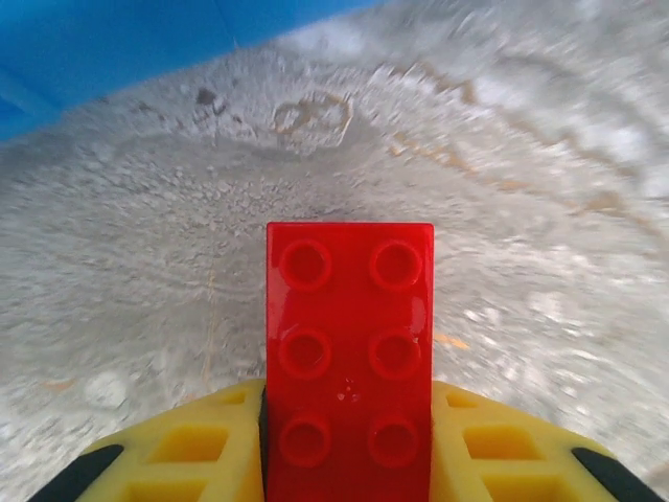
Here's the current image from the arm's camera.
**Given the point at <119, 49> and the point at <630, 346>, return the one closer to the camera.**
The point at <119, 49>.

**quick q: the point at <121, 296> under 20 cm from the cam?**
Yes.

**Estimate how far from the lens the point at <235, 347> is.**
11.4 cm.

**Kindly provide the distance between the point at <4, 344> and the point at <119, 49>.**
8.9 cm.

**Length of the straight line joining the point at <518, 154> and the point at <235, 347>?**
9.7 cm.

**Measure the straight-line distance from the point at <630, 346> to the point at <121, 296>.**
14.6 cm.

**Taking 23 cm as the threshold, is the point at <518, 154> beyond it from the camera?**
No.

